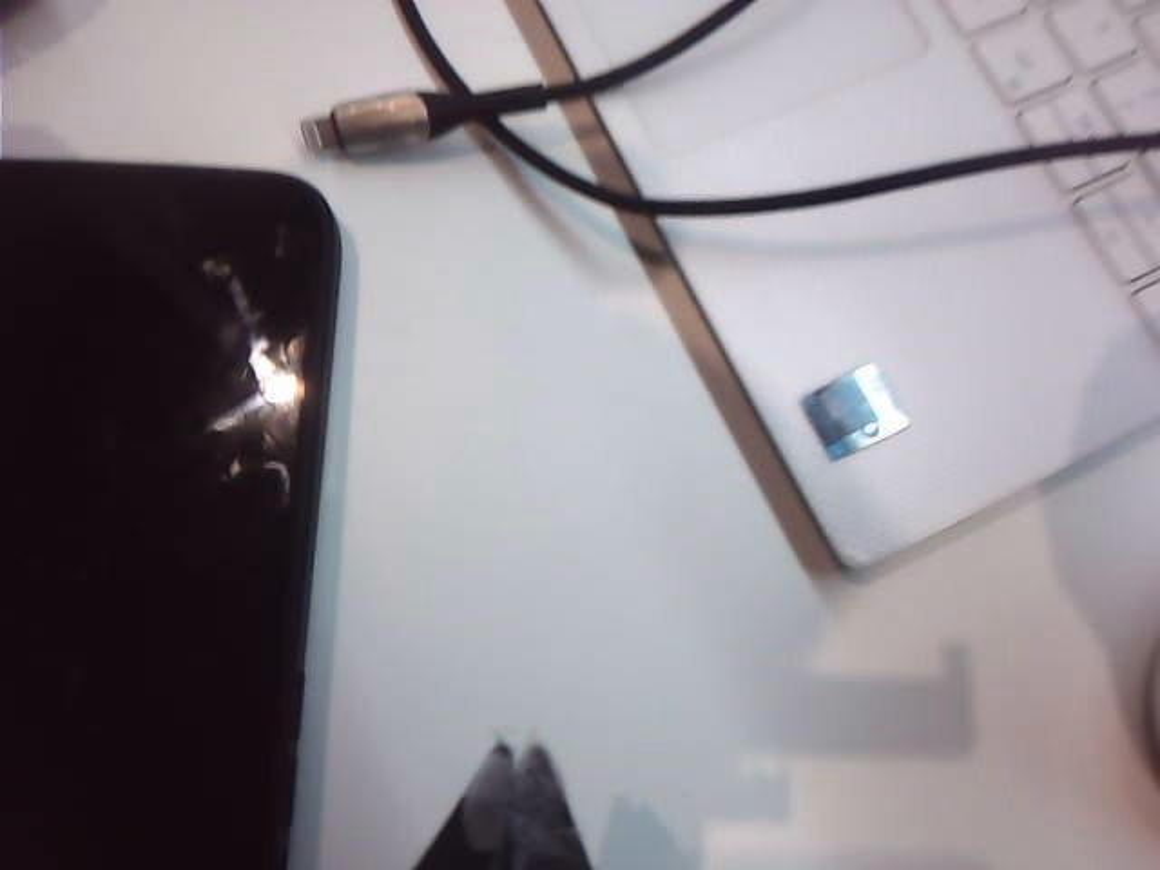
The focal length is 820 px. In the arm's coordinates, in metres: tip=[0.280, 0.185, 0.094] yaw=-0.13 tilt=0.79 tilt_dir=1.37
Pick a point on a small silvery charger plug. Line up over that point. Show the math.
Small silvery charger plug: at (367, 125)
Spot straight below the gripper: (520, 707)
Offset right in the image ≈ -0.036 m
Offset up in the image ≈ 0.114 m
Image right, in the arm's axes = (cos(yaw), sin(yaw)) = (cos(-0.13), sin(-0.13)) = (0.992, -0.130)
Image up, in the arm's axes = (-sin(yaw), cos(yaw)) = (0.130, 0.992)
Move = offset right * image right + offset up * image up = -0.036 * (0.992, -0.130) + 0.114 * (0.130, 0.992) = (-0.021, 0.118) m
Goal = tip + move = (0.280, 0.185) + (-0.021, 0.118) = (0.259, 0.303) m
Length of the move = sqrt((-0.021)^2 + 0.118^2) = 0.120 m
Already lined up (within 0.02 m)? 0.120 >= 0.02, so no
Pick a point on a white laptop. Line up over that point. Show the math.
White laptop: at (870, 309)
Spot straight below the gripper: (520, 707)
Offset right in the image ≈ 0.068 m
Offset up in the image ≈ 0.080 m
Image right, in the arm's axes = (cos(yaw), sin(yaw)) = (cos(-0.13), sin(-0.13)) = (0.992, -0.130)
Image up, in the arm's axes = (-sin(yaw), cos(yaw)) = (0.130, 0.992)
Move = offset right * image right + offset up * image up = 0.068 * (0.992, -0.130) + 0.080 * (0.130, 0.992) = (0.078, 0.071) m
Goal = tip + move = (0.280, 0.185) + (0.078, 0.071) = (0.358, 0.256) m
Length of the move = sqrt(0.078^2 + 0.071^2) = 0.105 m
Already lined up (within 0.02 m)? 0.105 >= 0.02, so no
